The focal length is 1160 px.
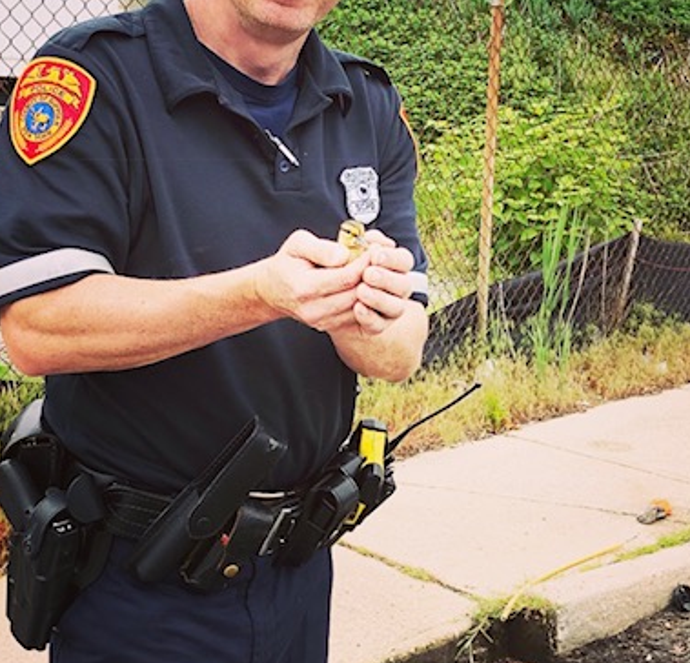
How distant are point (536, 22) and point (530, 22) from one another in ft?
0.54

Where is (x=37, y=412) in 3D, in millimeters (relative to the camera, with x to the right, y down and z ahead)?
(-522, 138, 2025)

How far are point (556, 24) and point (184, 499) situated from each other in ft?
44.9

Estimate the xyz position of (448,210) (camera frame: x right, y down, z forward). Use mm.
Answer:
(731, -853, 8134)

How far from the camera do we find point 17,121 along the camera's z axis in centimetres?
172

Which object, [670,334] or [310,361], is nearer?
[310,361]

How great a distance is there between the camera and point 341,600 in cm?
359

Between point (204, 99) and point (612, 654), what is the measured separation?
2503 millimetres

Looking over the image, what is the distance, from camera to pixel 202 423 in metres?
1.84

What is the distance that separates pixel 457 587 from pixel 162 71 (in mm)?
2345

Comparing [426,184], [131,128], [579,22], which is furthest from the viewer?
[579,22]

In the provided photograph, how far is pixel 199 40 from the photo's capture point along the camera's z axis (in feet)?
6.14

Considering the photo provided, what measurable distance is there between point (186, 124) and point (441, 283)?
6.02 metres

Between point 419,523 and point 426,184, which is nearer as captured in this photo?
point 419,523

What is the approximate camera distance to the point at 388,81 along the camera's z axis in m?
2.22

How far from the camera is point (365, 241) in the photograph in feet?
5.56

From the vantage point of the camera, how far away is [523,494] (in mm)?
4622

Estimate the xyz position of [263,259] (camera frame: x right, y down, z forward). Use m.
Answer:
(-0.12, -0.11, 1.76)

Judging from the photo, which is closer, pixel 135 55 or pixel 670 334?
pixel 135 55

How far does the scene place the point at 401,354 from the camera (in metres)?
1.90

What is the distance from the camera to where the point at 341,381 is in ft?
6.60

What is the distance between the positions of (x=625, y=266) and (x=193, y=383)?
5378 mm

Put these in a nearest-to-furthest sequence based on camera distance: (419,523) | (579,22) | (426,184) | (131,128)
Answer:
(131,128), (419,523), (426,184), (579,22)
